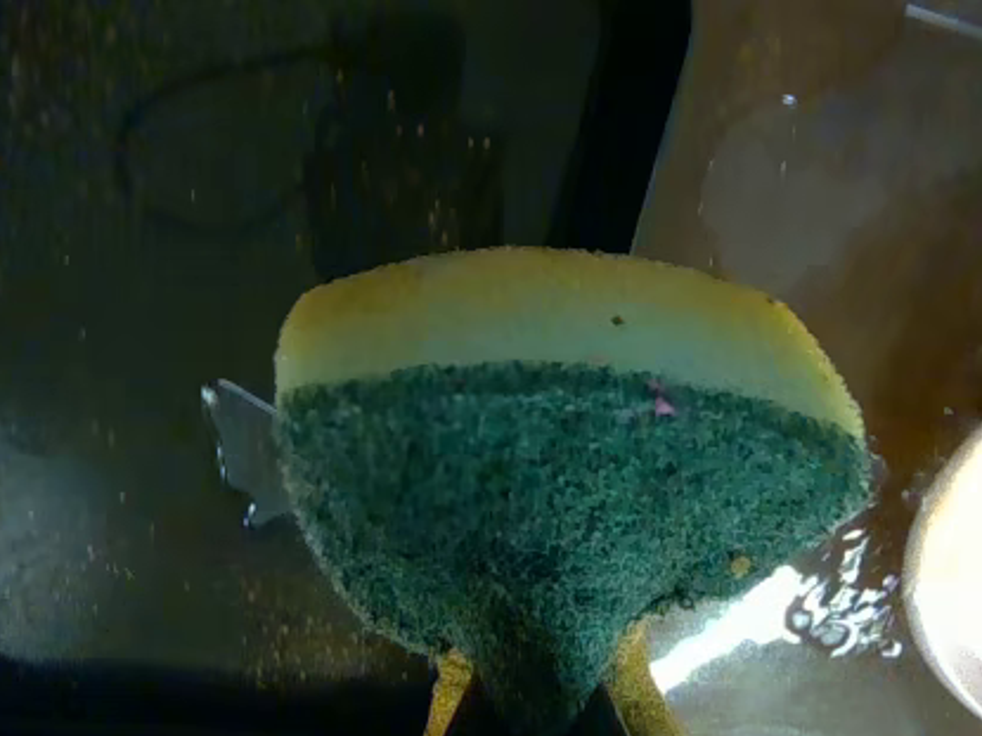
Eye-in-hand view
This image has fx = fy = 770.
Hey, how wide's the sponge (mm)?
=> About 55 millimeters.
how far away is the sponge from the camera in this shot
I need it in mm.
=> Somewhere near 74 millimeters.
